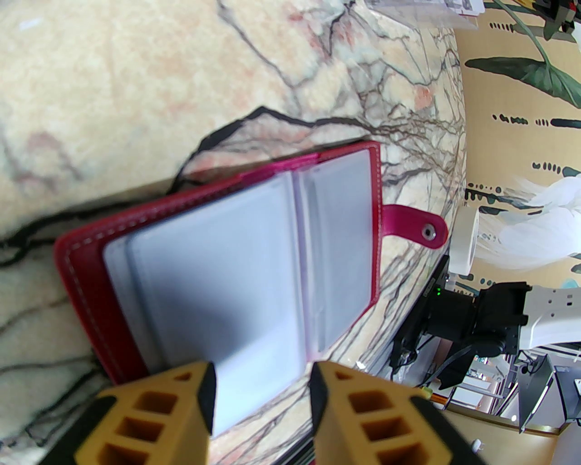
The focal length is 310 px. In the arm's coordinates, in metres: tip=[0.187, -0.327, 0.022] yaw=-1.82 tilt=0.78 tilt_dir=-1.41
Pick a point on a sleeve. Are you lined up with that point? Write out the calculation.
Sleeve: pixel (218, 282)
Spot straight below the gripper: (232, 353)
Error right in the image ≈ -0.004 m
Error up in the image ≈ 0.029 m
Image right, in the arm's axes = (cos(yaw), sin(yaw)) = (cos(-1.82), sin(-1.82)) = (-0.247, -0.969)
Image up, in the arm's axes = (-sin(yaw), cos(yaw)) = (0.969, -0.247)
Move = error right × image right + error up × image up = -0.004 × (-0.247, -0.969) + 0.029 × (0.969, -0.247) = (0.029, -0.003) m
Target = tip + move = (0.187, -0.327) + (0.029, -0.003) = (0.216, -0.330) m
Distance to move = √(0.029² + (-0.003)²) = 0.029 m
Lined up (within 0.02 m)? 0.029 ≥ 0.02, so no
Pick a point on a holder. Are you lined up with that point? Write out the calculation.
Holder: pixel (86, 282)
Spot straight below the gripper: (232, 353)
Error right in the image ≈ -0.042 m
Error up in the image ≈ 0.037 m
Image right, in the arm's axes = (cos(yaw), sin(yaw)) = (cos(-1.82), sin(-1.82)) = (-0.247, -0.969)
Image up, in the arm's axes = (-sin(yaw), cos(yaw)) = (0.969, -0.247)
Move = error right × image right + error up × image up = -0.042 × (-0.247, -0.969) + 0.037 × (0.969, -0.247) = (0.046, 0.032) m
Target = tip + move = (0.187, -0.327) + (0.046, 0.032) = (0.233, -0.295) m
Distance to move = √(0.046² + 0.032²) = 0.056 m
Lined up (within 0.02 m)? 0.056 ≥ 0.02, so no
